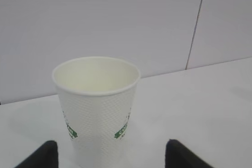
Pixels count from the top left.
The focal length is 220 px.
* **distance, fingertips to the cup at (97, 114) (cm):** 10
